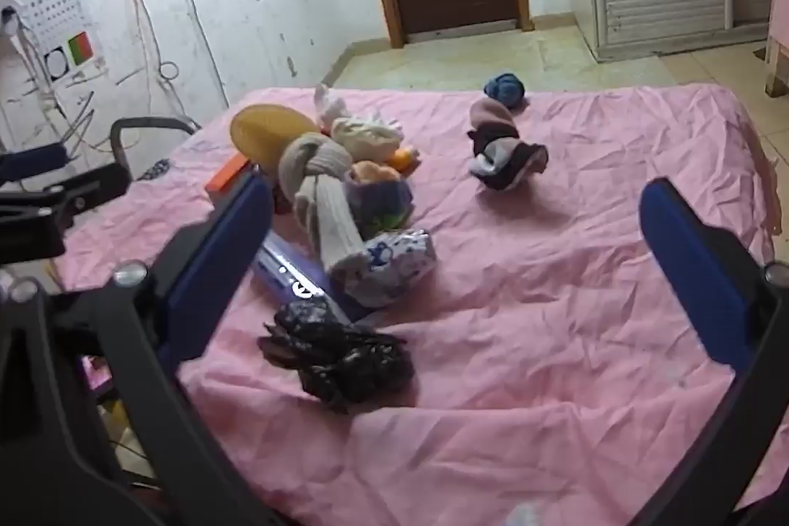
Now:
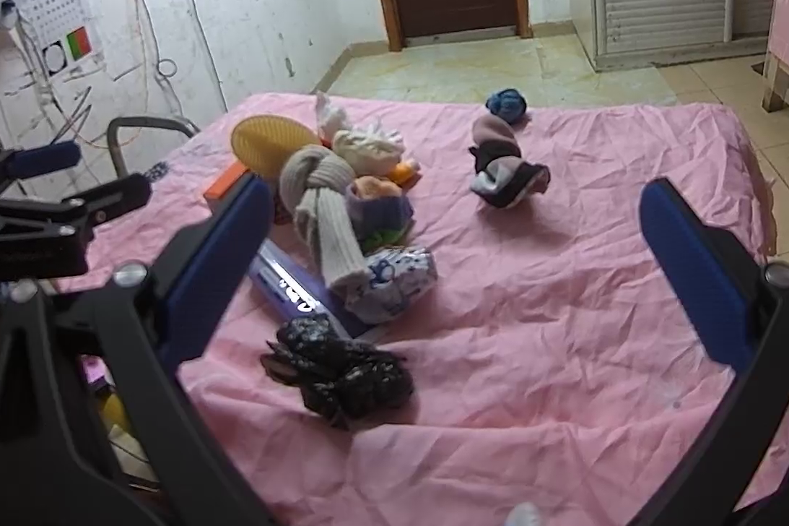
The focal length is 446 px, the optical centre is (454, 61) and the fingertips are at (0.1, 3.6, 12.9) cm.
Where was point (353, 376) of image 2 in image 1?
[352, 358]
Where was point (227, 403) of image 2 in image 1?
[226, 389]
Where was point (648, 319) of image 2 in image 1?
[650, 297]
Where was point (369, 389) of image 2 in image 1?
[368, 371]
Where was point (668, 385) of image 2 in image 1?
[672, 363]
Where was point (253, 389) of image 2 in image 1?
[252, 376]
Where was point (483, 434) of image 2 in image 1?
[484, 416]
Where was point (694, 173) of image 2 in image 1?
[694, 151]
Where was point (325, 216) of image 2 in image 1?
[323, 201]
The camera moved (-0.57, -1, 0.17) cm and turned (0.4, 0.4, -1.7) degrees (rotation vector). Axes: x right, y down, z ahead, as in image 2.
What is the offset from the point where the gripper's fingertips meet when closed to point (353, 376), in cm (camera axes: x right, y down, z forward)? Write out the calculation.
Match in image 1: (352, 358)
Lens distortion: too large to triangulate
Depth by eye ≈ 16.3 cm
Right of the camera ≈ -4.6 cm
Down from the camera ≈ 14.5 cm
Offset = (right, down, depth) - fingertips = (-4.6, 14.5, 16.3) - (0.1, 3.6, 12.9) = (-4.7, 10.9, 3.4) cm
Between the fingers? no
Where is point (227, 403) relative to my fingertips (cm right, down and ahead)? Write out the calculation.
Match in image 1: (226, 389)
Lens distortion: too large to triangulate
Depth by eye ≈ 14.8 cm
Right of the camera ≈ -11.2 cm
Down from the camera ≈ 16.9 cm
Offset = (right, down, depth) - fingertips = (-11.2, 16.9, 14.8) - (0.1, 3.6, 12.9) = (-11.3, 13.3, 1.9) cm
Between the fingers? no
